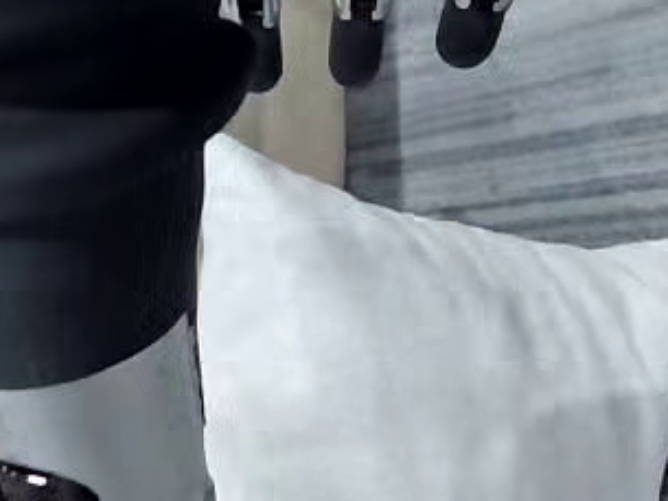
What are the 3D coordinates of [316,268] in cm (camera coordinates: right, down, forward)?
(-1.1, 1.0, 38.9)

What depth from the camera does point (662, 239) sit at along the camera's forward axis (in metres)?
0.559

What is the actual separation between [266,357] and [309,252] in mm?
67

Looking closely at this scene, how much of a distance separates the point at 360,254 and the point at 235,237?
7.8 cm

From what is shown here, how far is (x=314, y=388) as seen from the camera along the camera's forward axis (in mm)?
368

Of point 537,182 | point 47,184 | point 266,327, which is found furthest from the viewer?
point 537,182

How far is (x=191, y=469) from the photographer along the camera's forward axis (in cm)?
7.8

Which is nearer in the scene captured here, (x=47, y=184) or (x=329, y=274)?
(x=47, y=184)

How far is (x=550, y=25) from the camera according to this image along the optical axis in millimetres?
637

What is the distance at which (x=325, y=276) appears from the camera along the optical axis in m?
0.390

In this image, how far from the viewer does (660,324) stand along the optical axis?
21.08 inches

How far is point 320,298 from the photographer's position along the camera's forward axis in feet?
1.261

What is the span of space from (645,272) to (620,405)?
4.37 inches

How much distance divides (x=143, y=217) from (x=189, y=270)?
0.042 ft

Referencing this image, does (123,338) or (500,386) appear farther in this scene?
(500,386)

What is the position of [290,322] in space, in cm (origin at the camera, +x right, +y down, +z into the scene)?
(-2.5, 4.1, 37.4)

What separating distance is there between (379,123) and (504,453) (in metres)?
0.384

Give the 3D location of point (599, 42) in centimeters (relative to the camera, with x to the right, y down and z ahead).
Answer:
(23.4, -18.7, 61.2)

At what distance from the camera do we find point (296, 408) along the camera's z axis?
361mm

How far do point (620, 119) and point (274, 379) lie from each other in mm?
403

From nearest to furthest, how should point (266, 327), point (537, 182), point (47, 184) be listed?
point (47, 184) < point (266, 327) < point (537, 182)

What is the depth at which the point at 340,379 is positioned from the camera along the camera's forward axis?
376 mm

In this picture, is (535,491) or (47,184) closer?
(47,184)
